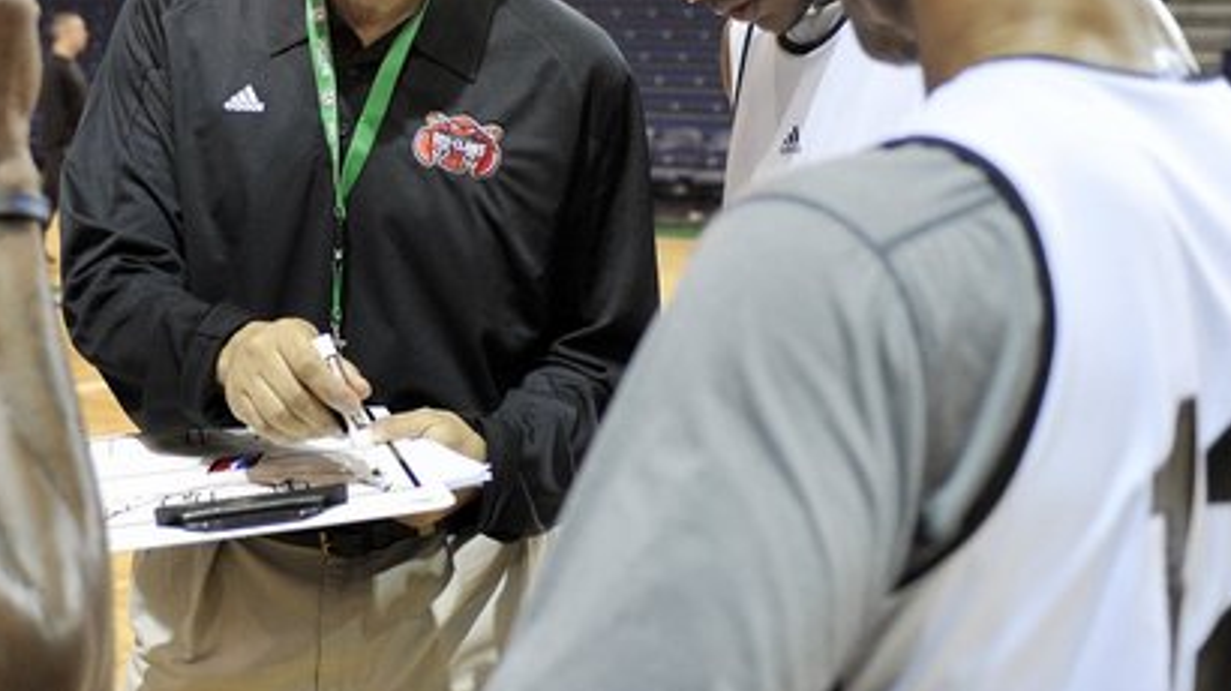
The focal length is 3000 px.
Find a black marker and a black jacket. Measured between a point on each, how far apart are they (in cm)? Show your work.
Black marker: at (250, 509), depth ≈ 228.3 cm
Black jacket: at (424, 217), depth ≈ 249.7 cm
Difference in the image plane ≈ 26.8 cm
Depth difference = 249.7 − 228.3 = 21.4 cm
Total distance = √(difference in the image plane² + depth difference²) = √(26.8² + 21.4²) = 34.3 cm
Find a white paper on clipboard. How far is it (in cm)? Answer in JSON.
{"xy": [259, 473], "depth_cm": 237.5}
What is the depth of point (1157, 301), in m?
1.53
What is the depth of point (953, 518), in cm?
151.6
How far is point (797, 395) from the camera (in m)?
1.50
